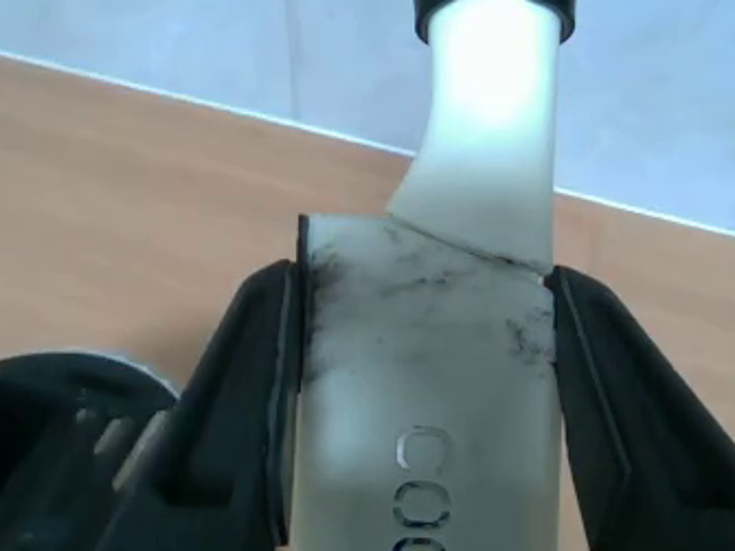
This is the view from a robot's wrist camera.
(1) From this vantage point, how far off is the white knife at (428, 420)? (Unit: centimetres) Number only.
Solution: 12.3
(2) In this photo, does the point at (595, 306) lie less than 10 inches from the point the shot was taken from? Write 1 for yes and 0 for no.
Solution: 1
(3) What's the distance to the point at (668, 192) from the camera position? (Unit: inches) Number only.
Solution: 24.7
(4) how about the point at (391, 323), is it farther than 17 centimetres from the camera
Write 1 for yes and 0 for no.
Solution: 0
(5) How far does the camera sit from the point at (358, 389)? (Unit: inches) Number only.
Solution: 4.9
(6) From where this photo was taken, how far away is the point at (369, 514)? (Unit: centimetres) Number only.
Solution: 12.1
